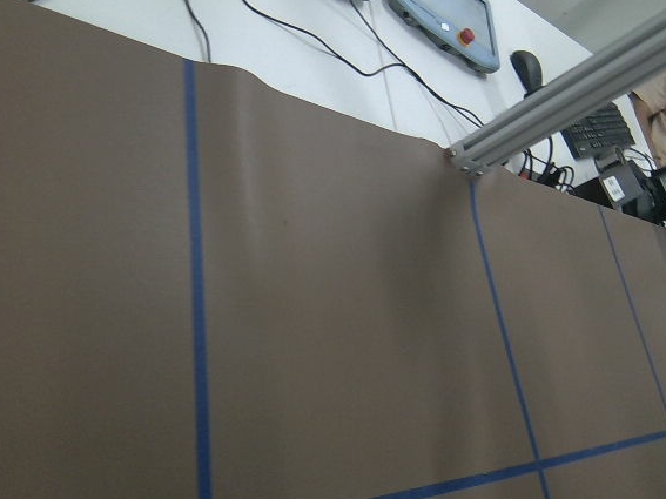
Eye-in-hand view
| depth reading for the spot at (345, 132) | 60.6 cm. |
| Euclidean distance the spot at (114, 321) to the spot at (620, 339) | 76.7 cm. |
| depth of the spot at (495, 346) | 63.4 cm. |
| the spot at (120, 485) distance from viewpoint | 33.5 cm. |
| lens-to-spot at (114, 321) distance | 37.0 cm. |
| line length the spot at (495, 346) to the spot at (37, 399) | 48.0 cm. |
| the spot at (620, 339) observed depth | 84.7 cm. |
| Euclidean distance the spot at (120, 485) to the spot at (369, 241) | 32.5 cm. |
